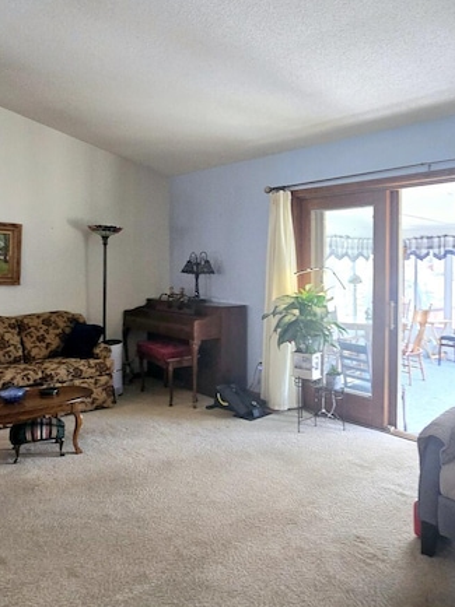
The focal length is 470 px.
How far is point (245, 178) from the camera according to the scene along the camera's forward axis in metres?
4.90

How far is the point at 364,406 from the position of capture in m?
4.04

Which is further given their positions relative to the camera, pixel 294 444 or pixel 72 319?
pixel 72 319

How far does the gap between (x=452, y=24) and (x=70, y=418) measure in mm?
4163

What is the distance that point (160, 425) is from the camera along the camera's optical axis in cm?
417

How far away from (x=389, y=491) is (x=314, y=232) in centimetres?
243

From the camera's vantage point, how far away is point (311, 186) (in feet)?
13.6

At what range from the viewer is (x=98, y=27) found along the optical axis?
2842 mm

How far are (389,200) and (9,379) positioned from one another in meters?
3.55

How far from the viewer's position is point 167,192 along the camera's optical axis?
6.06m

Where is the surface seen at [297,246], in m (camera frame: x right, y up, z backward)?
(0.70, 0.57, -4.45)

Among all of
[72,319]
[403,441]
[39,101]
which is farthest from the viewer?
[72,319]

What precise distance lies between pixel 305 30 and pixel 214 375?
137 inches

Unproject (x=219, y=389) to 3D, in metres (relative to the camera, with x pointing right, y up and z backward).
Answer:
(-0.05, -0.82, -4.65)

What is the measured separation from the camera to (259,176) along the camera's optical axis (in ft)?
15.5

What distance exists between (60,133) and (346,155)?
10.4 ft

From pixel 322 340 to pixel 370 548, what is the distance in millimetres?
1858

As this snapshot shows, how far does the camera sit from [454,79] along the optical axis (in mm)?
2592

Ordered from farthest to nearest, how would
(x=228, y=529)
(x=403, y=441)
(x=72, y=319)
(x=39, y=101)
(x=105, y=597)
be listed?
1. (x=72, y=319)
2. (x=39, y=101)
3. (x=403, y=441)
4. (x=228, y=529)
5. (x=105, y=597)

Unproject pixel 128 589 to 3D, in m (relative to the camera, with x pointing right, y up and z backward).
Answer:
(-0.40, -1.19, -2.08)

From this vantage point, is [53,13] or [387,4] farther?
[53,13]

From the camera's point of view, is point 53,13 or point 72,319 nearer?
point 53,13

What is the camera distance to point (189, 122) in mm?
4040
